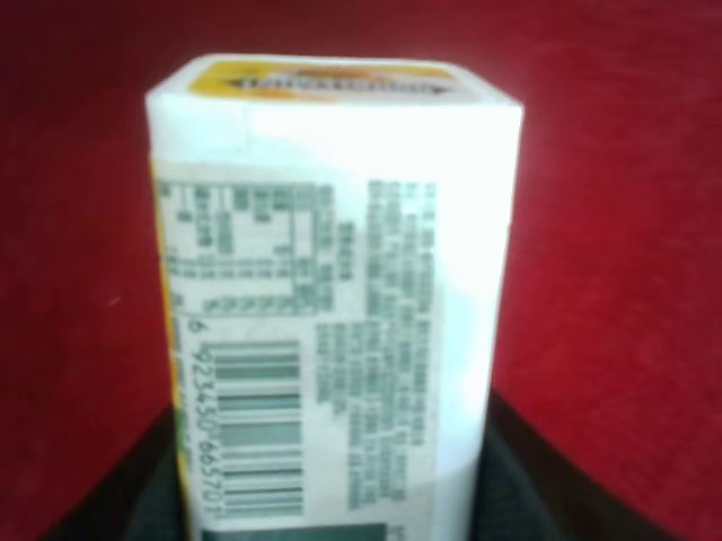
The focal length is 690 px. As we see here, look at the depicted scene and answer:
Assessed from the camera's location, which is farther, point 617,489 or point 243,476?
point 617,489

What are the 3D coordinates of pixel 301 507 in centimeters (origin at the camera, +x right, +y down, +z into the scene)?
(-0.9, 3.1, 9.7)

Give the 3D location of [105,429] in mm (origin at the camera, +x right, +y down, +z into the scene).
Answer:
(-96, 53, 254)

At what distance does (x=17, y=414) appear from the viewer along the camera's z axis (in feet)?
0.830

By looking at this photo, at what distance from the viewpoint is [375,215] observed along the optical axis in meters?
0.081

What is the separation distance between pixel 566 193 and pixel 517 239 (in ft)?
0.072

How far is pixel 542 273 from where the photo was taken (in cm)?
23.8

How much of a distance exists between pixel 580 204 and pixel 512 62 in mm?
51

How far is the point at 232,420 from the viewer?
0.297ft

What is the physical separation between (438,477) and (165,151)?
0.188ft

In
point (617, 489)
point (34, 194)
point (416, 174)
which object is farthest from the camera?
point (617, 489)

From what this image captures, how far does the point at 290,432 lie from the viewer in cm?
9.2

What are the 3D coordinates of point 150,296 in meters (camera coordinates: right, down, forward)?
(-0.075, 0.004, 0.241)

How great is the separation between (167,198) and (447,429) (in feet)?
0.157

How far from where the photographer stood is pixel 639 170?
0.751 feet

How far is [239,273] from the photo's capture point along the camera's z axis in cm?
8.2

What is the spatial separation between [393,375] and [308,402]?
1.2 centimetres

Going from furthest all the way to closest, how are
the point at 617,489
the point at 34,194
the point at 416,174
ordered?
the point at 617,489, the point at 34,194, the point at 416,174

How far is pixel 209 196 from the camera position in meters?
0.078

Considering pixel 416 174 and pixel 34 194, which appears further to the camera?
pixel 34 194

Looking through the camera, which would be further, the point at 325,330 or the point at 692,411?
the point at 692,411

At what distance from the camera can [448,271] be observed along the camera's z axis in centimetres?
8.5
